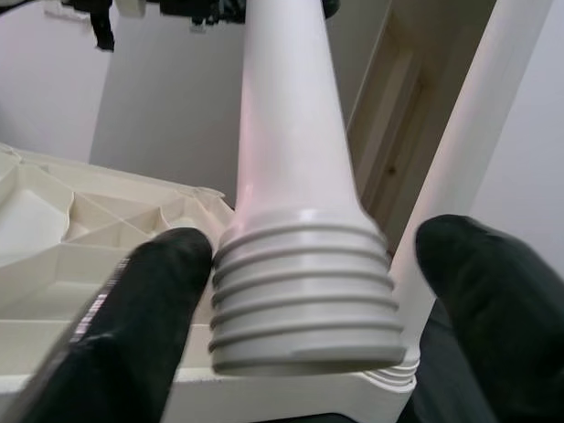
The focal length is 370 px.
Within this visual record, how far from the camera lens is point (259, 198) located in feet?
0.30

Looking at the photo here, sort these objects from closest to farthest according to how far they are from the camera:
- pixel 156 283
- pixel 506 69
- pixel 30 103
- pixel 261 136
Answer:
pixel 156 283 < pixel 261 136 < pixel 506 69 < pixel 30 103

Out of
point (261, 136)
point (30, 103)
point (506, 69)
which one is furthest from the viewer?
point (30, 103)

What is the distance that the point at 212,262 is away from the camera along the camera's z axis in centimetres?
8.9

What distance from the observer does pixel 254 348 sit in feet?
0.24

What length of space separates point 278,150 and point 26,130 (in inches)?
36.14

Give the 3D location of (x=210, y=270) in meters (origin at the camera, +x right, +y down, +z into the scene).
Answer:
(-0.017, 0.014, 0.089)

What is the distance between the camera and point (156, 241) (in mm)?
81

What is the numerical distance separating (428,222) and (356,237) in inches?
1.18

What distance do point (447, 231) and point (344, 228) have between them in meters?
0.03

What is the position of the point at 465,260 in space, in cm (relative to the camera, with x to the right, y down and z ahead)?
(3.9, 1.0, 7.8)

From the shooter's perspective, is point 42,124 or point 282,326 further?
point 42,124

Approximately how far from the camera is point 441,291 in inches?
3.30

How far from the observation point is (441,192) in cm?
24.4

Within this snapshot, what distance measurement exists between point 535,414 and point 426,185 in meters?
0.21

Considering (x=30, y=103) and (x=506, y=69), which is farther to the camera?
(x=30, y=103)

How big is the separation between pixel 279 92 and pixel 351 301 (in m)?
0.06

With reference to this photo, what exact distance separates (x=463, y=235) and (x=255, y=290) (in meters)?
0.05

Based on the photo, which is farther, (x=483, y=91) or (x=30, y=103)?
(x=30, y=103)

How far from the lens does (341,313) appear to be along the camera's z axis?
0.234 feet

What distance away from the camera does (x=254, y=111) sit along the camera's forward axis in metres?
0.11

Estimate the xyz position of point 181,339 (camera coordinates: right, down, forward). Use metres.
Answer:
(-0.020, 0.025, 0.072)

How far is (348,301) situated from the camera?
0.07 m
